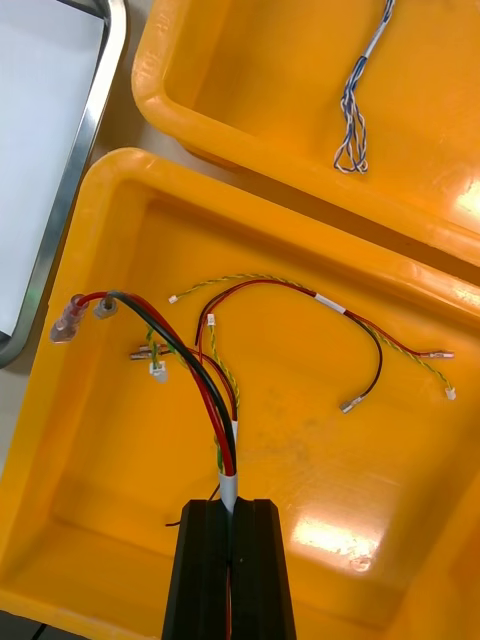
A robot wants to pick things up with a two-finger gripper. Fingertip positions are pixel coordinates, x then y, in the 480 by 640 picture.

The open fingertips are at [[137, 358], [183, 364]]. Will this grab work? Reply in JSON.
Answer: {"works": true}

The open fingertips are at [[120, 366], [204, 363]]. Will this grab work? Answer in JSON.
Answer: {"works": false, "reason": "blocked"}

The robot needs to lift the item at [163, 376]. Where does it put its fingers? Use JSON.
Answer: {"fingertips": [[137, 362], [182, 363]]}

